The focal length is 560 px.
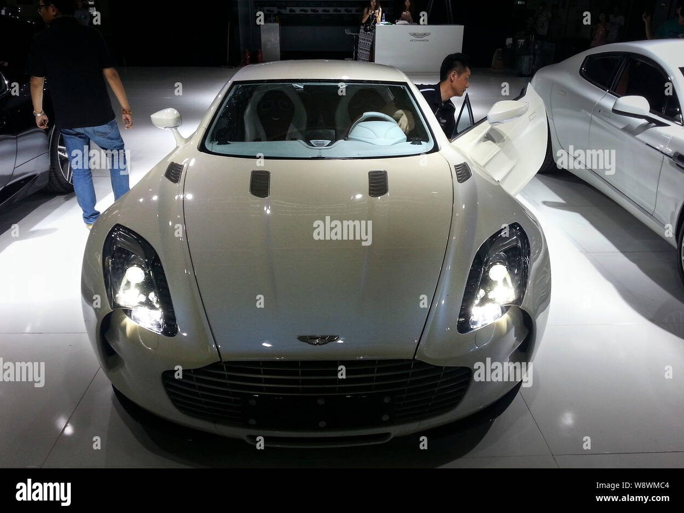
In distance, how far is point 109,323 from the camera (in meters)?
1.70

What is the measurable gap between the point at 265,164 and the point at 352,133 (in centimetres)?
50

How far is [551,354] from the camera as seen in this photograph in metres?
2.48

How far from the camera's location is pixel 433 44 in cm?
1246

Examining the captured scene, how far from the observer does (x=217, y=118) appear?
2.58m

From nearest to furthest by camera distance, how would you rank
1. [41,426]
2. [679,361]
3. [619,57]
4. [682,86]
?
[41,426]
[679,361]
[682,86]
[619,57]

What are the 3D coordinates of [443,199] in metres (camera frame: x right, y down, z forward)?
(0.36, -0.21, 2.01)

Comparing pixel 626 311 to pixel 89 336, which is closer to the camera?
pixel 89 336

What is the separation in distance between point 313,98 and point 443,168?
3.08 ft

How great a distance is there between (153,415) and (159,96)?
8.65 m

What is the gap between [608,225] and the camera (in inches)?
155

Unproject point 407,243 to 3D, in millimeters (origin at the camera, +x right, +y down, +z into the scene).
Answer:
(213, -42, 1813)

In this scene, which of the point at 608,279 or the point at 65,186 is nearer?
the point at 608,279

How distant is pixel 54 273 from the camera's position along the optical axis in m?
3.15

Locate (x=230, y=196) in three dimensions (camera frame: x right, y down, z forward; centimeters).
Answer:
(-40, -22, 200)

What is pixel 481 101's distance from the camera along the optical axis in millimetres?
8896

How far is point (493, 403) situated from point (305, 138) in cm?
151

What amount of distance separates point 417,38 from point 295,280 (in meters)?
11.9

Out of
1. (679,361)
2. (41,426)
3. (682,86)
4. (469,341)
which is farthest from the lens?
(682,86)

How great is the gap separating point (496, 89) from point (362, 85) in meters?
8.55

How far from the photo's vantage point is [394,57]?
12.5 m

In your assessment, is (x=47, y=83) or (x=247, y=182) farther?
(x=47, y=83)

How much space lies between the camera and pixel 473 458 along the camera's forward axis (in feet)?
6.21
